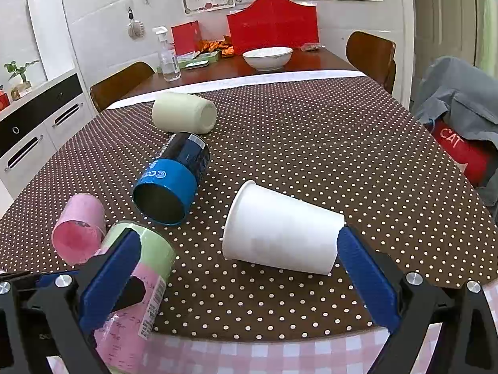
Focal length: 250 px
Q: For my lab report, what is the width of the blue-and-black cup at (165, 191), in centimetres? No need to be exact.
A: Close to 6 centimetres.
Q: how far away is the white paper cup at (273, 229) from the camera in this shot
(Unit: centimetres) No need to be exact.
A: The depth is 18 centimetres.
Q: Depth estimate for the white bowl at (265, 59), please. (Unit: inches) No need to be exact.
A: The camera is 29 inches from the white bowl at (265, 59).
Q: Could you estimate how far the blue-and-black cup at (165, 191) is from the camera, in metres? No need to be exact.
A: Roughly 0.25 metres.
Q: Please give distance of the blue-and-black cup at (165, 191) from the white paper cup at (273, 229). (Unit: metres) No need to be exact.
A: 0.13 metres or so.
